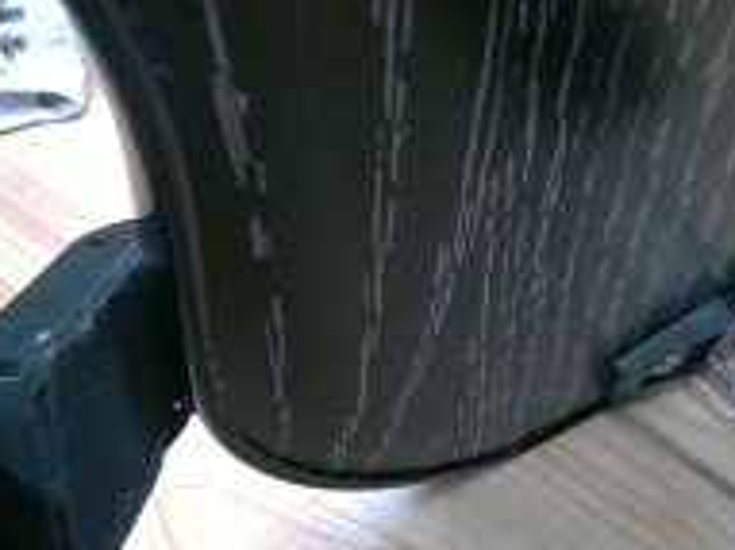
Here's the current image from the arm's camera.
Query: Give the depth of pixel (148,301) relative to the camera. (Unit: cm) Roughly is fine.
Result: ~8 centimeters
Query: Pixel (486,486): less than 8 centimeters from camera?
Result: no
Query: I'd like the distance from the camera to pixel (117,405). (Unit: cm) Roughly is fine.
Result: ~8 centimeters
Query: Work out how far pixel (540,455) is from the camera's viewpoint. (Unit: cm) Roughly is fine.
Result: ~16 centimeters
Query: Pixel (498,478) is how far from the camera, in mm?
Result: ~158 millimeters
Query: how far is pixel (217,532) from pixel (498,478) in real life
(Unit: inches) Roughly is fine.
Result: ~2 inches
